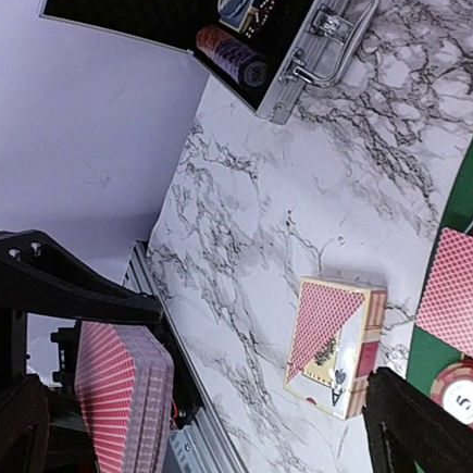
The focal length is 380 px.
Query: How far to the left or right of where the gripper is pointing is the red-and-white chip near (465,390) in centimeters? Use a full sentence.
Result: The side-to-side move that centers the gripper on the red-and-white chip near (465,390) is 13.9 centimetres to the right.
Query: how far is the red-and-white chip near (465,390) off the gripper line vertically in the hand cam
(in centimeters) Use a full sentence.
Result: To line the gripper up with the red-and-white chip near (465,390) in its own frame, it must move 6.6 centimetres down.
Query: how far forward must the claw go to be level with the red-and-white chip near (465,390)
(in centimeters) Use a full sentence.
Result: The red-and-white chip near (465,390) lies ahead of the gripper tips, along the gripper axis, by 3.1 centimetres.
